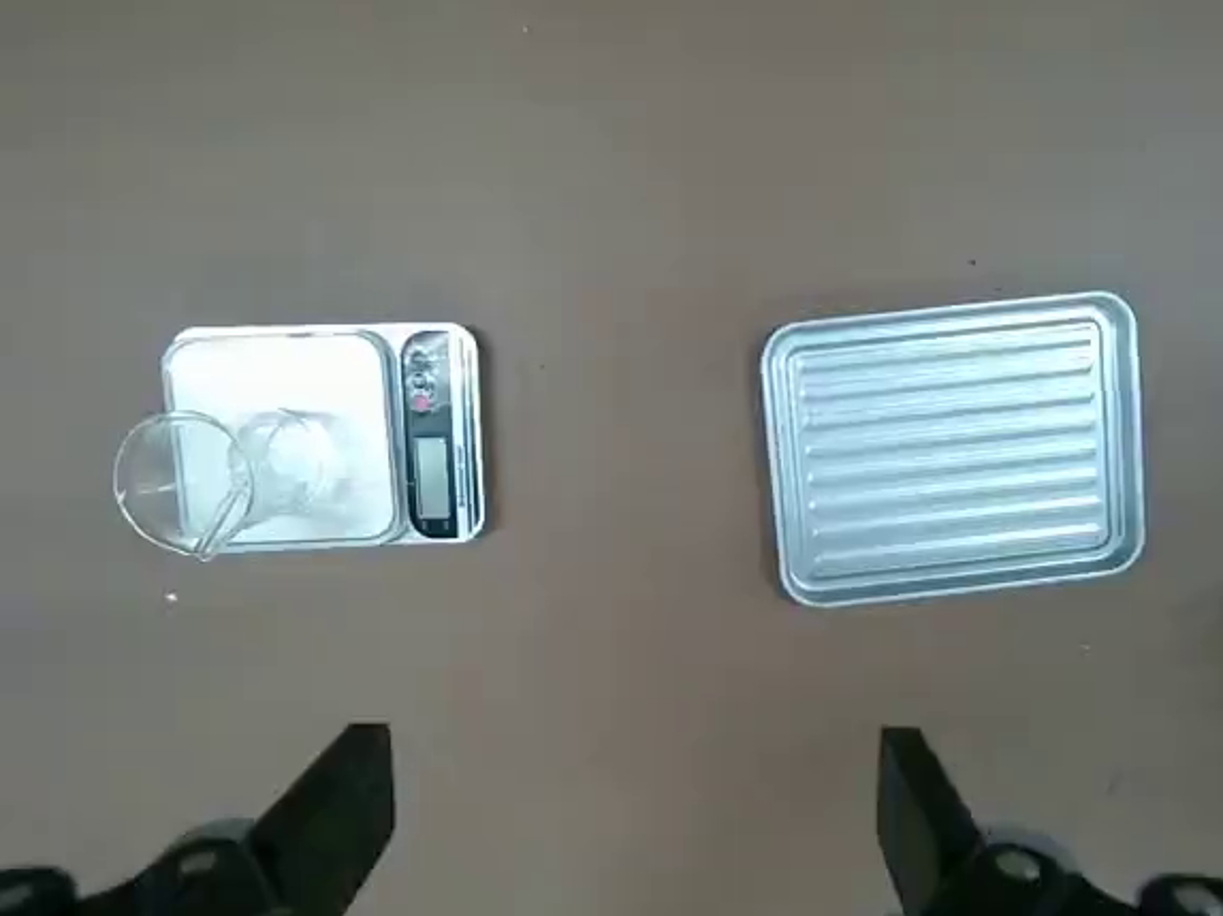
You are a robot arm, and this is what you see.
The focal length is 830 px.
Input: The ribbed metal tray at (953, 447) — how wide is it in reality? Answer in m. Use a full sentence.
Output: The real-world width of the ribbed metal tray at (953, 447) is close to 0.258 m.
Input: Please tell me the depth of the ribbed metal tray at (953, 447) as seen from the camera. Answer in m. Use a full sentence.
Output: The depth of the ribbed metal tray at (953, 447) is 0.578 m.
